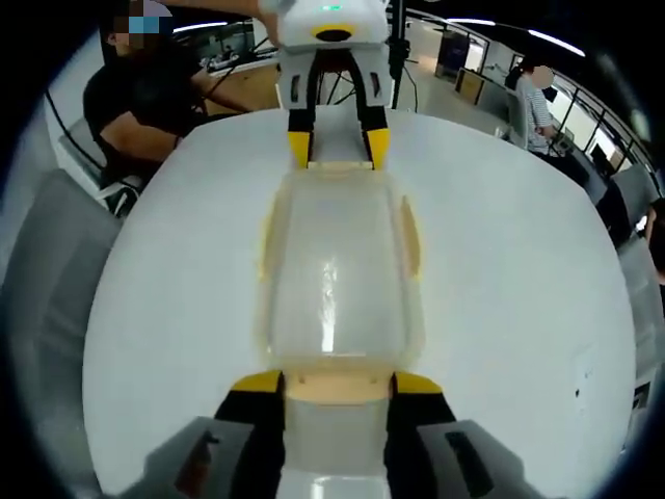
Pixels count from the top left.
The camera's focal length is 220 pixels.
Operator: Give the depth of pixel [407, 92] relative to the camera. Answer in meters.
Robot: 2.189 m
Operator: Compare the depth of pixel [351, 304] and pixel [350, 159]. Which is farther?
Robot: pixel [350, 159]
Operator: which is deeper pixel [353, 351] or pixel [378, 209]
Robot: pixel [378, 209]
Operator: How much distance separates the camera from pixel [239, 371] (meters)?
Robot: 0.127 m
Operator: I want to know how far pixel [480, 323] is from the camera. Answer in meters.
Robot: 0.142 m
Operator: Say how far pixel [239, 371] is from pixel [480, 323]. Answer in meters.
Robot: 0.185 m
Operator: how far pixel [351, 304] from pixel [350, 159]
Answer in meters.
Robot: 0.180 m
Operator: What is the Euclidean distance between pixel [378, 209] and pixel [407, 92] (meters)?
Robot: 3.256 m
